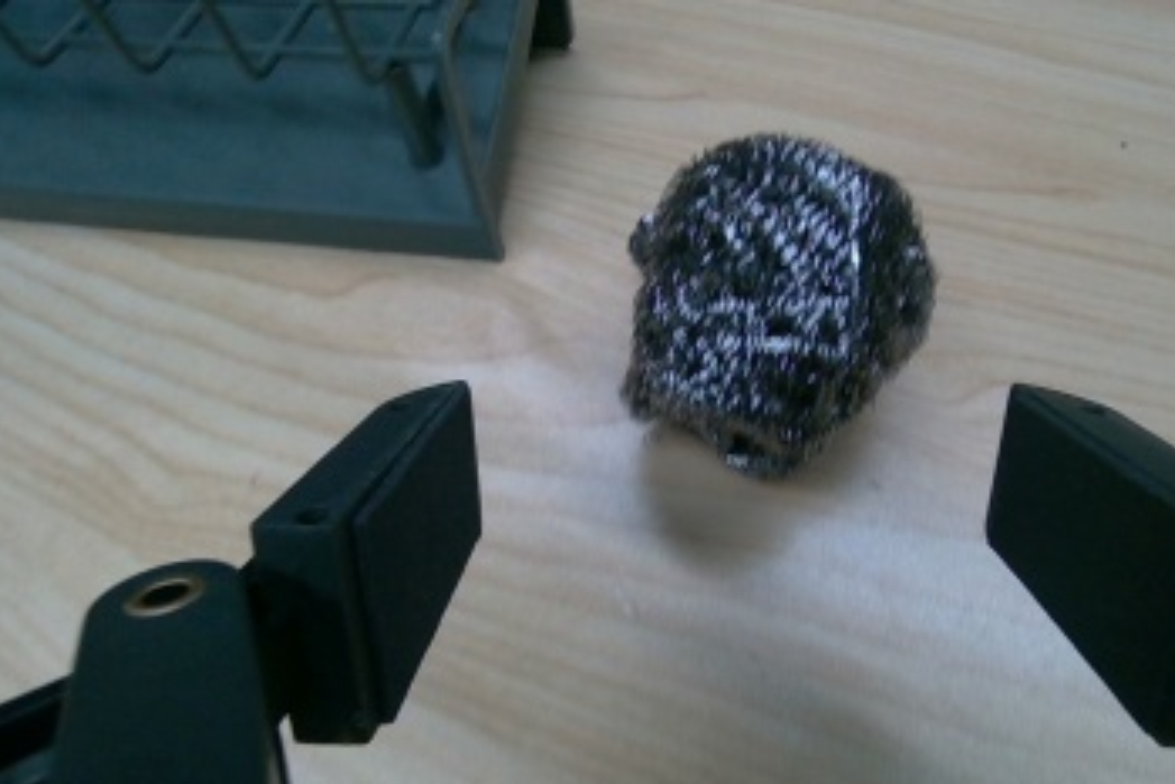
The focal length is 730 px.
- Am I right that the steel wool scouring ball is wider than 7.9 centimeters?
- Nope.
